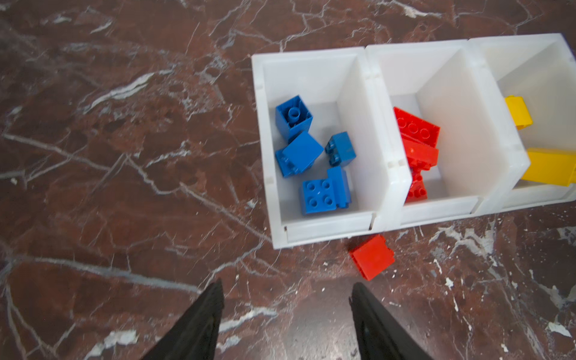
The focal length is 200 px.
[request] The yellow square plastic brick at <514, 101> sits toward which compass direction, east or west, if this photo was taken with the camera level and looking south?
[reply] West.
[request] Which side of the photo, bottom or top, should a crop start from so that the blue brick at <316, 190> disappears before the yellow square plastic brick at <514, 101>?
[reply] Bottom.
